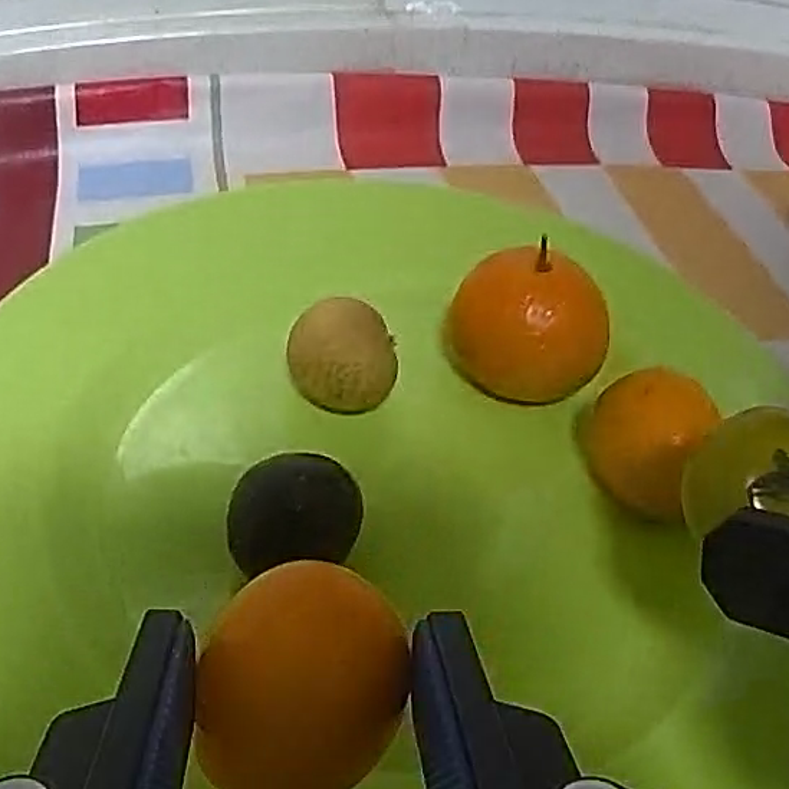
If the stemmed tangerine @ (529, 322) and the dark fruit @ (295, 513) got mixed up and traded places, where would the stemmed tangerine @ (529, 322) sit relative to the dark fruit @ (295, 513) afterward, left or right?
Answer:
left
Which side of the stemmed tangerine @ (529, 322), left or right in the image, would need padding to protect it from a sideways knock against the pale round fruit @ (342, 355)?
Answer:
left
